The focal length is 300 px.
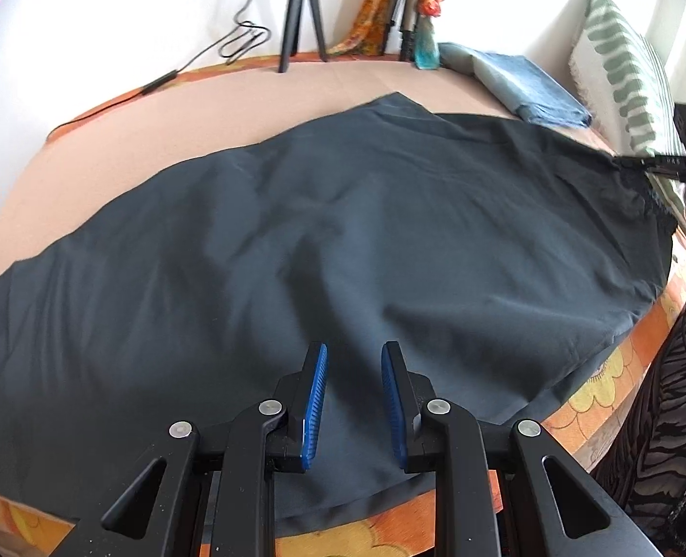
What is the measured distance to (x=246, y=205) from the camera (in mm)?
195

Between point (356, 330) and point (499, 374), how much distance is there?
0.077m

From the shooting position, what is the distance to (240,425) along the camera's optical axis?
0.222ft

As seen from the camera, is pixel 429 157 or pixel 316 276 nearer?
pixel 316 276

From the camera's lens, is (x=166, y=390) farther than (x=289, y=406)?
Yes

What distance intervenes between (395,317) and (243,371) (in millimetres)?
82

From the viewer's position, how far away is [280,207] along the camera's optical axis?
0.196 metres

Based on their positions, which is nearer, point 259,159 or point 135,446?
point 135,446

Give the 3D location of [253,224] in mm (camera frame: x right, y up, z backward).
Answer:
(-58, 35, -187)

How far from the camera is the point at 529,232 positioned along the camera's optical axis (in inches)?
7.51

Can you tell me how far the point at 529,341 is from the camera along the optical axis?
13.3 centimetres

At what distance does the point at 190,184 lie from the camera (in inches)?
7.93

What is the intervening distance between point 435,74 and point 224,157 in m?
0.398

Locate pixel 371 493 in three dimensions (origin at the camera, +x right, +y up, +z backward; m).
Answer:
(0.011, -0.092, -0.105)

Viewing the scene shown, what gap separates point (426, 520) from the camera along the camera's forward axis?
107 mm

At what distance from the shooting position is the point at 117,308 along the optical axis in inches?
5.86

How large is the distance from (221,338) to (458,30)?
69.0cm

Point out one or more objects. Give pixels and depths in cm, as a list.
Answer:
- black pants (311, 222): 19.1 cm
